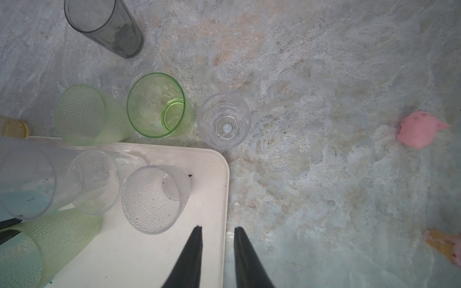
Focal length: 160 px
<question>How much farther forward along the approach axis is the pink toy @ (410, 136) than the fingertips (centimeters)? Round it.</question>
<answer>It's 13 centimeters.</answer>
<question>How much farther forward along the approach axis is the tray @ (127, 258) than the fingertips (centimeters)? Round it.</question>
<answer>It's 10 centimeters.</answer>
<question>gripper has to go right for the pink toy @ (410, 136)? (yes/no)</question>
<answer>yes</answer>
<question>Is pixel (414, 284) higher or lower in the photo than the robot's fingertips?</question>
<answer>In the photo, pixel (414, 284) appears lower than the robot's fingertips.</answer>
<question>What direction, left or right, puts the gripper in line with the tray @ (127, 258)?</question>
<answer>From what I can see, left.</answer>
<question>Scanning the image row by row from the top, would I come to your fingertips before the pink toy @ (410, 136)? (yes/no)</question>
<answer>No.</answer>
